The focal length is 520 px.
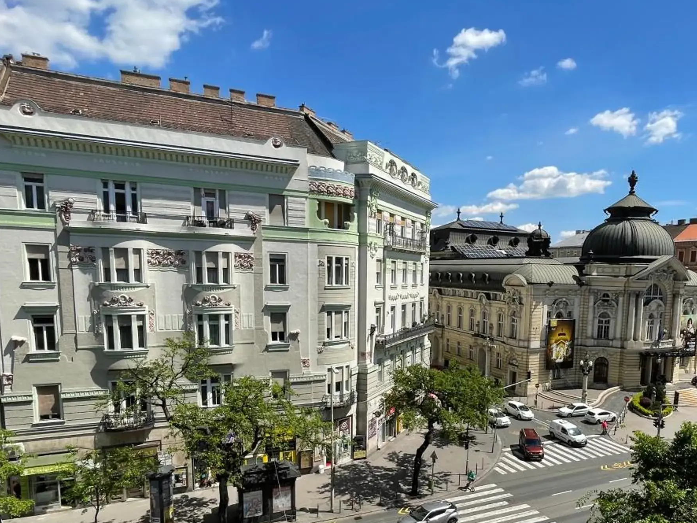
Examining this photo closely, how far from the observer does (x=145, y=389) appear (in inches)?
1031

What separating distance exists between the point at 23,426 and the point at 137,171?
47.7ft

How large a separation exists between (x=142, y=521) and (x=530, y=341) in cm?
4093

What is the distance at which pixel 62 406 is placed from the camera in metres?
29.3

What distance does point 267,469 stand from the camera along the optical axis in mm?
26795

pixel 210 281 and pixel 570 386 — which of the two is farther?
pixel 570 386

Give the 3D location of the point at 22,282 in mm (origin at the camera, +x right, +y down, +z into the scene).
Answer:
(-16078, 1395, 29090)

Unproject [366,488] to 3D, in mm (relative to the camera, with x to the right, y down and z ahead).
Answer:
(1134, 14003, 30252)

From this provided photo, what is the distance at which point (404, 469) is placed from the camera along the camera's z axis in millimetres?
33481

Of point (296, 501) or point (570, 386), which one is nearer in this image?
point (296, 501)

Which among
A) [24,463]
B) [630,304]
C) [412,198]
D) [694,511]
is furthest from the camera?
[630,304]

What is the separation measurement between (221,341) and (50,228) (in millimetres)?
9968

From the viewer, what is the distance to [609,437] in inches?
1579

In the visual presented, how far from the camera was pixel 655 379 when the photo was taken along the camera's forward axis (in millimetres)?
54347

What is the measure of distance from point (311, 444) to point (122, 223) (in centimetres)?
1541

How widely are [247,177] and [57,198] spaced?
9403 millimetres

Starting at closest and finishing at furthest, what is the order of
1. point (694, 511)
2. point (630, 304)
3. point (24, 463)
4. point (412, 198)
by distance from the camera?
point (694, 511)
point (24, 463)
point (412, 198)
point (630, 304)

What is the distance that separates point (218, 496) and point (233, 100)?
25478mm

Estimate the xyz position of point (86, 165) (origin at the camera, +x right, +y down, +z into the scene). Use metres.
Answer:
(-13.14, -4.63, 30.12)

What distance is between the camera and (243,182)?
106ft

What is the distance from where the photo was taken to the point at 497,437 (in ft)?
133

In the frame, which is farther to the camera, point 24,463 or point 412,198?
point 412,198

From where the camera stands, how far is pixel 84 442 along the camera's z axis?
29537mm
